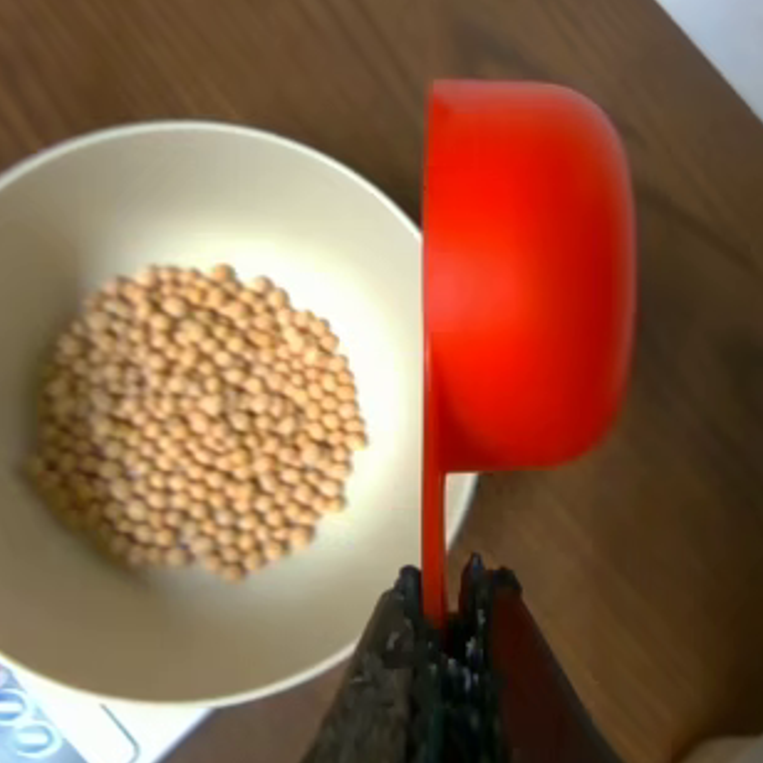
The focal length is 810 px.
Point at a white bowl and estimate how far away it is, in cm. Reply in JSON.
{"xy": [154, 191], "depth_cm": 26.3}
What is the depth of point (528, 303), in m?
0.10
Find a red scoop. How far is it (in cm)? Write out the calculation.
Position in the image: (528, 236)
Endpoints: (426, 351), (629, 353)
Apparent size = √((629 - 426)² + (353 - 351)²) = 203 px
Actual size ≈ 2.8 cm
Depth = focal length · actual size / apparent size = 810 · 2.8 / 203 = 11.2 cm
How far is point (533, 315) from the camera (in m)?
0.10
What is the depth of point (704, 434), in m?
0.38
